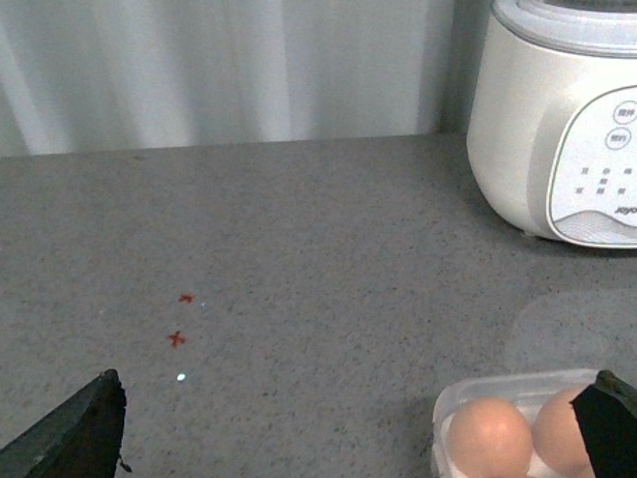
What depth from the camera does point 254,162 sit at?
2.122ft

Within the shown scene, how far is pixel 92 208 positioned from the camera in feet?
1.863

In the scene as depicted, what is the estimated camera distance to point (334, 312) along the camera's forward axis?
1.384 ft

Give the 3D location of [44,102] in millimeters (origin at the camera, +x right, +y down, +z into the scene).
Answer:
(-324, -161, 654)

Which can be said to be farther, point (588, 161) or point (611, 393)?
point (588, 161)

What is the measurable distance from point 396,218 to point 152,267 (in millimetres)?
227

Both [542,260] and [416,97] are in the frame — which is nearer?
[542,260]

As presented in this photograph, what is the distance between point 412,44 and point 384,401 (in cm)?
44.0

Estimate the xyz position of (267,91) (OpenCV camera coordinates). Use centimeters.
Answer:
(-6.0, -17.2, 66.3)

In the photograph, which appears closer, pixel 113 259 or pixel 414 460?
pixel 414 460

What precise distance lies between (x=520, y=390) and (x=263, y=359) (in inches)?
6.84

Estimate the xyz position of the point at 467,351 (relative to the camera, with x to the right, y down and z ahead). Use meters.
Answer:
(0.102, 0.078, 0.383)

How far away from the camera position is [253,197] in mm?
579

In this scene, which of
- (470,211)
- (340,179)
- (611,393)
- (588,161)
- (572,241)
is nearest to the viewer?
(611,393)

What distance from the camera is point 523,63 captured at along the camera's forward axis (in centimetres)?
42.8

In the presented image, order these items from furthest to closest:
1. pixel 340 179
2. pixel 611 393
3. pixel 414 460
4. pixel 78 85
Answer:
1. pixel 78 85
2. pixel 340 179
3. pixel 414 460
4. pixel 611 393

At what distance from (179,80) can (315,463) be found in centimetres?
48.8

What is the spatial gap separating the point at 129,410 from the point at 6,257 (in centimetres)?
24.1

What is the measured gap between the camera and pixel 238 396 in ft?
1.162

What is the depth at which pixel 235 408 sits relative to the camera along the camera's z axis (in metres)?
0.345

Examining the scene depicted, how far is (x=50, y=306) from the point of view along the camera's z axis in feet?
1.425

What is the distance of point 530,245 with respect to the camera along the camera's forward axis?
49.0cm

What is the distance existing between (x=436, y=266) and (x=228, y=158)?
0.304 metres
